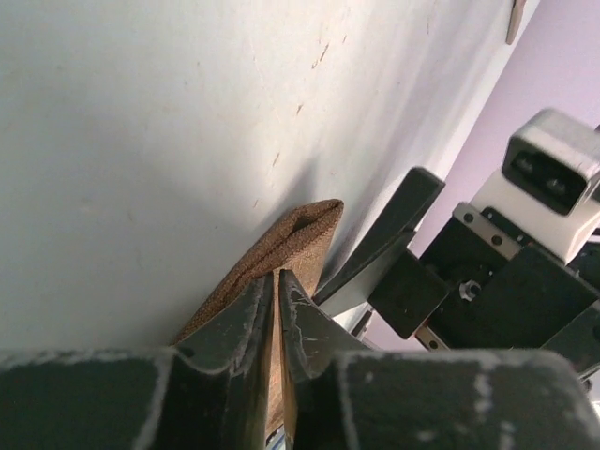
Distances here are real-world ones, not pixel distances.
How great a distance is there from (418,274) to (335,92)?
6.32 inches

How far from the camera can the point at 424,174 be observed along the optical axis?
0.242m

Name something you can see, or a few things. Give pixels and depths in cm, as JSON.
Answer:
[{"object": "napkin", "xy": [292, 239], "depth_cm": 14.7}]

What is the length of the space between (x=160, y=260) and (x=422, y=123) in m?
0.242

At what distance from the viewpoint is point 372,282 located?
263 mm

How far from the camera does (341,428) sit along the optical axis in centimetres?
3.4

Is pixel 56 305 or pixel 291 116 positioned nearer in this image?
pixel 56 305

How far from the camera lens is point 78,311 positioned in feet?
0.248

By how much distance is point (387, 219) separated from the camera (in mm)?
245

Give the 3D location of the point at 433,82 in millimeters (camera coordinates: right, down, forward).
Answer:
(82, -87, 253)

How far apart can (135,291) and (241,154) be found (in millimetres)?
41

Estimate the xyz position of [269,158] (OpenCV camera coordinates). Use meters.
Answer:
(-0.009, -0.019, 0.114)

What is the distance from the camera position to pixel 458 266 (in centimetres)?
25.6

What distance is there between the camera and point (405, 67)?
18.2cm

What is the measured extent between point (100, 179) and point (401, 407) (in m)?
0.057

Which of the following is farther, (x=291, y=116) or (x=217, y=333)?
(x=291, y=116)

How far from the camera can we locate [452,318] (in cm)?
25.4
